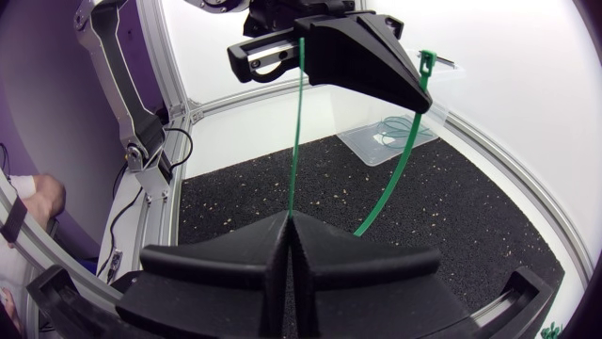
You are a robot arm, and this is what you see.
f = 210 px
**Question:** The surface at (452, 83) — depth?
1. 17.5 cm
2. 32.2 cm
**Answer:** 2. 32.2 cm

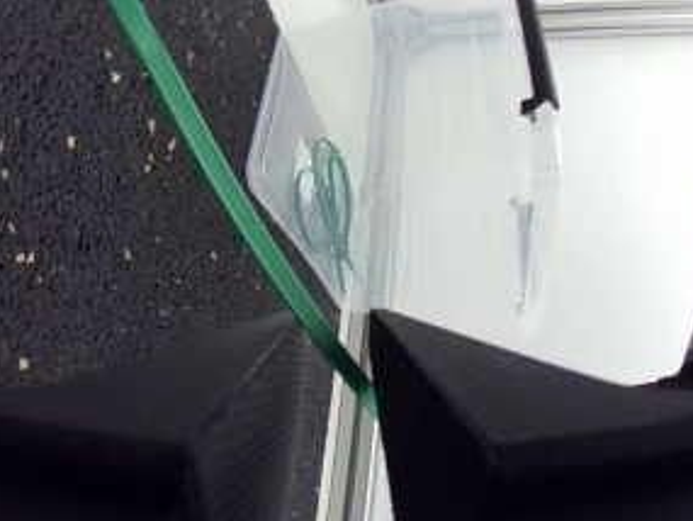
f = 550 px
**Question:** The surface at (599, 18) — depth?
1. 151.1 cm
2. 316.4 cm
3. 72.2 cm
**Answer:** 3. 72.2 cm

